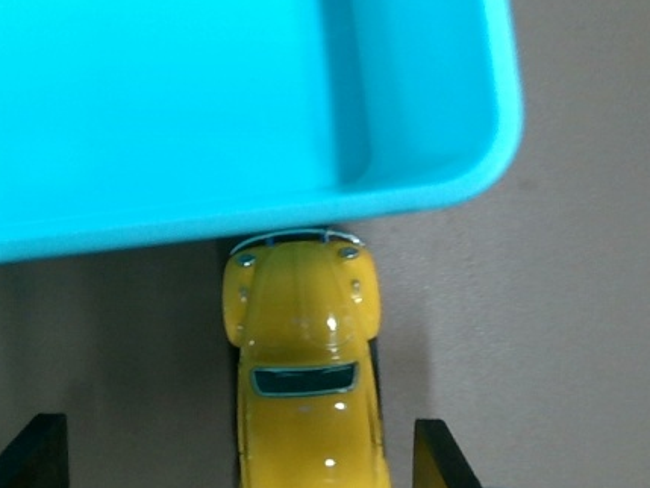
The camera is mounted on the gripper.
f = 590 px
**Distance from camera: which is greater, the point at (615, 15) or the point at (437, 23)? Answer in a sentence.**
As for the point at (615, 15) and the point at (437, 23), the farther away is the point at (615, 15).

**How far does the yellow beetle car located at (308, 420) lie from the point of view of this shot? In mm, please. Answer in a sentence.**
Measured from the camera, the yellow beetle car located at (308, 420) is 148 millimetres away.

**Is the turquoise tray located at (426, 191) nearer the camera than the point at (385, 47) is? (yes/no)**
Yes

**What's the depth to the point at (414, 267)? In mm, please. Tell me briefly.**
The point at (414, 267) is at a depth of 185 millimetres.

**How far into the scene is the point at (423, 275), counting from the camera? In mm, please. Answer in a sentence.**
The point at (423, 275) lies at roughly 185 millimetres from the camera.

